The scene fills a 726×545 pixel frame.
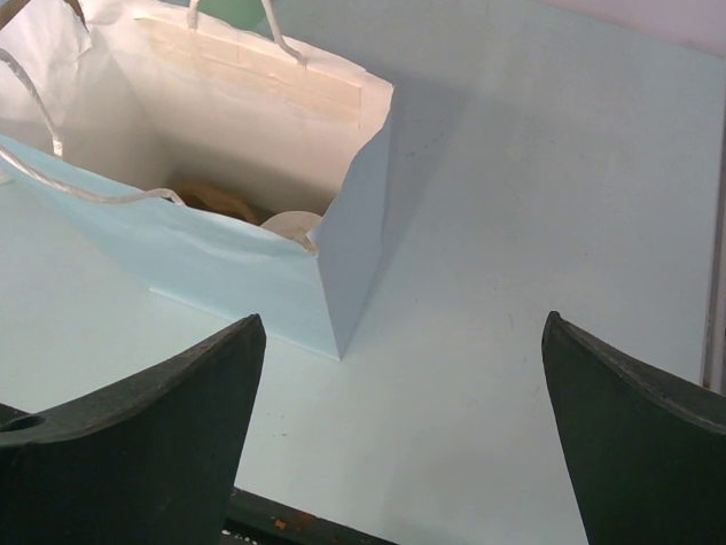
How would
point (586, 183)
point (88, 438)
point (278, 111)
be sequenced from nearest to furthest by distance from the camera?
point (88, 438), point (278, 111), point (586, 183)

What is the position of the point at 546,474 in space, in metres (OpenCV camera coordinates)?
(0.176, 0.193, 0.457)

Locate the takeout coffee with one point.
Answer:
(290,225)

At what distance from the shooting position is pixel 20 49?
313 mm

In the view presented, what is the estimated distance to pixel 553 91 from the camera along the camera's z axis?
0.62 metres

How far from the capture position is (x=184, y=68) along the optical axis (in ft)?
1.16

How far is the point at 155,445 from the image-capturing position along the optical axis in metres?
0.09

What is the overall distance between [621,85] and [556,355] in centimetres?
63.1

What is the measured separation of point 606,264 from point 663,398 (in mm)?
505

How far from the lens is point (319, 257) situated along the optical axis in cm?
27.0

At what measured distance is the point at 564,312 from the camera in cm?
51.4

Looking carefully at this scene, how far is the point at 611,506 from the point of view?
9.5 cm

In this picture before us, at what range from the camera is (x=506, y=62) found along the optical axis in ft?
2.08

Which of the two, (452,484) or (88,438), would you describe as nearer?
(88,438)

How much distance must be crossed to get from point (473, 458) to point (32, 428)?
17.53 inches

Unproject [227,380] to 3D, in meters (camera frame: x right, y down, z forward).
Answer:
(-0.032, 0.026, 0.121)

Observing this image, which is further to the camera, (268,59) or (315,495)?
(315,495)

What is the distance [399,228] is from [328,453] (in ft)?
0.80
